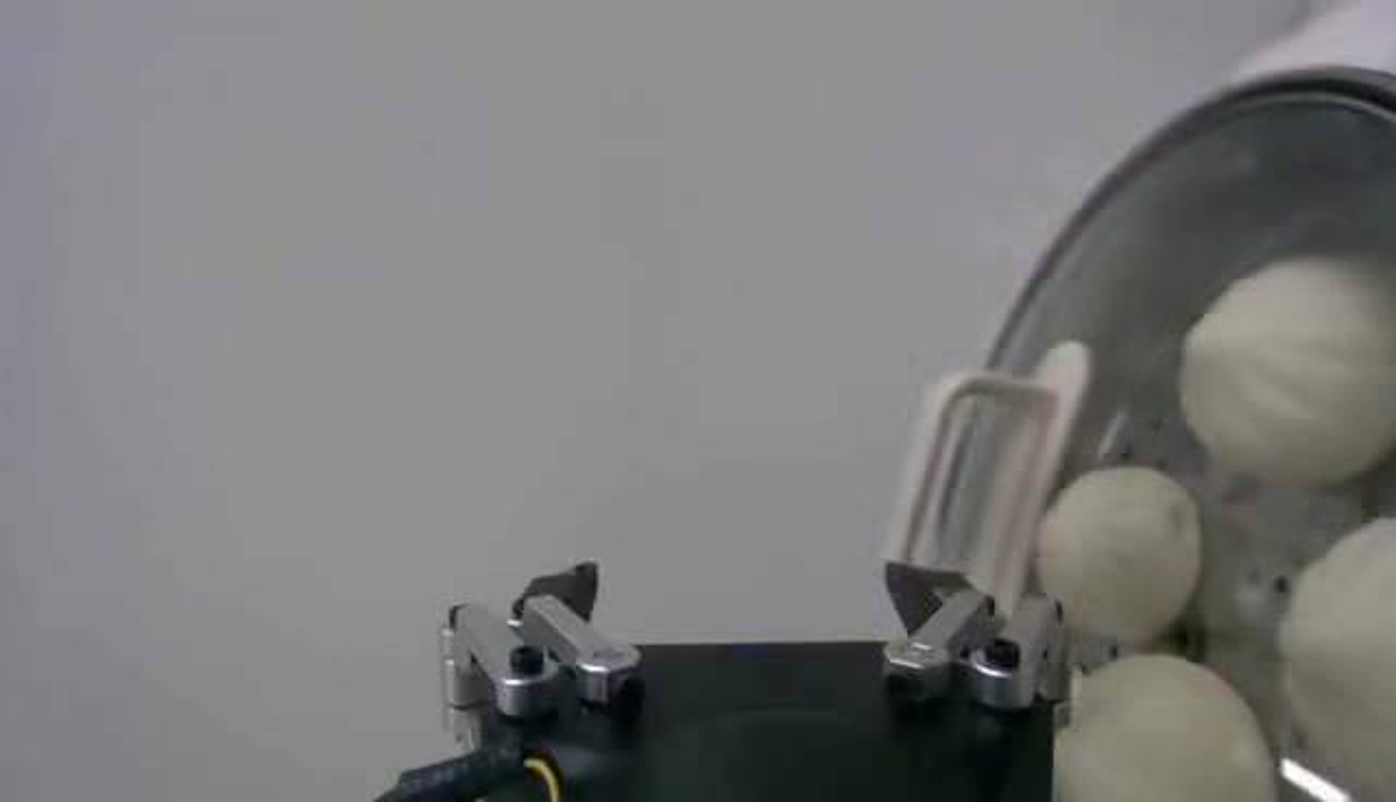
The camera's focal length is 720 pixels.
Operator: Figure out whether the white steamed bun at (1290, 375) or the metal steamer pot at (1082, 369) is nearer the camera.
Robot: The white steamed bun.
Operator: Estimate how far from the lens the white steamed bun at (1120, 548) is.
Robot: Roughly 28.7 cm.
